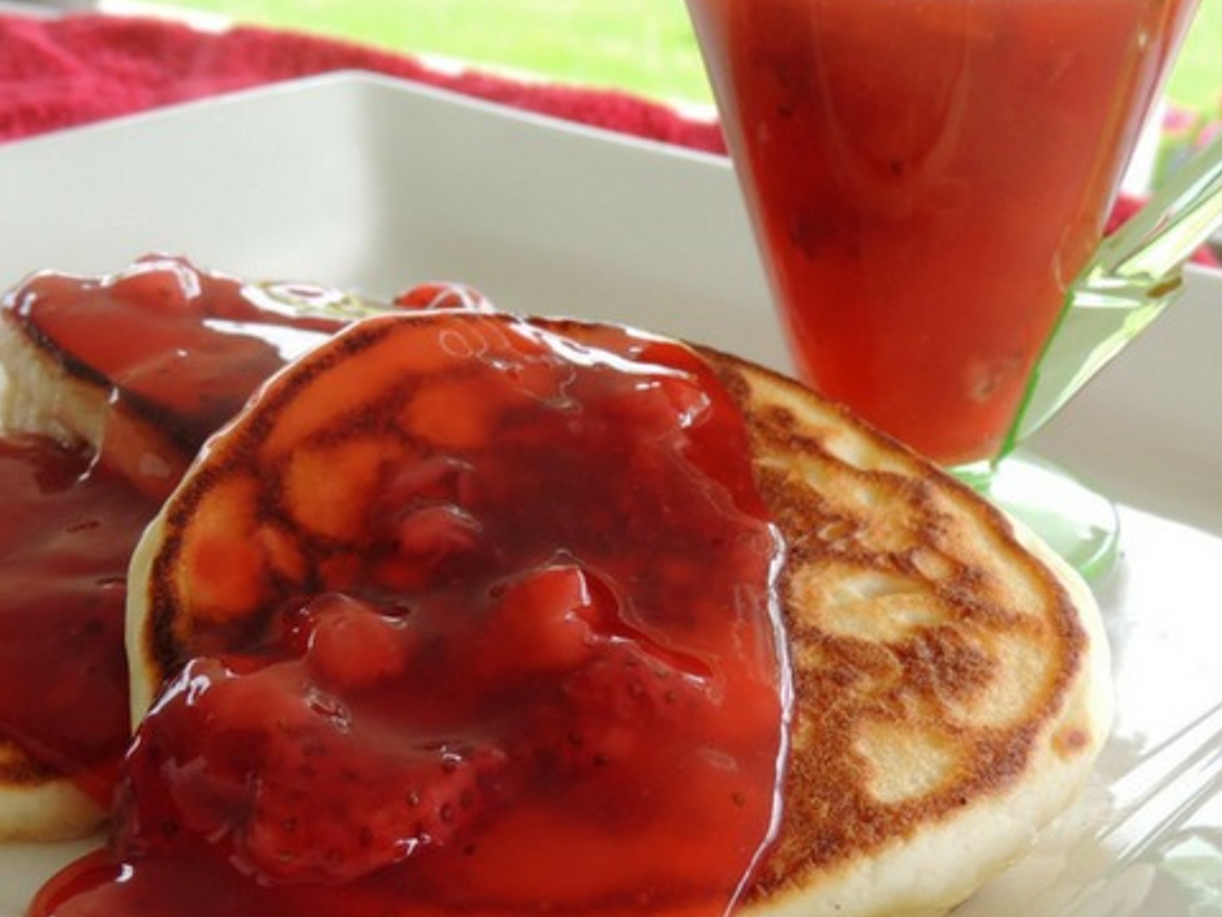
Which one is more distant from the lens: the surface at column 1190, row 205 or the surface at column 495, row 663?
The surface at column 1190, row 205
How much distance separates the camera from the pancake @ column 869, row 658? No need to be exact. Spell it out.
Three hundred twenty-three millimetres
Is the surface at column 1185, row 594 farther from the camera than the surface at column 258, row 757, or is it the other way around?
The surface at column 1185, row 594
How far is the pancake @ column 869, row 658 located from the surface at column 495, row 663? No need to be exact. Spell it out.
Forty-seven millimetres
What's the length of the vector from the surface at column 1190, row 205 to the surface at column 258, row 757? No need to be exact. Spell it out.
One hundred sixty-nine millimetres
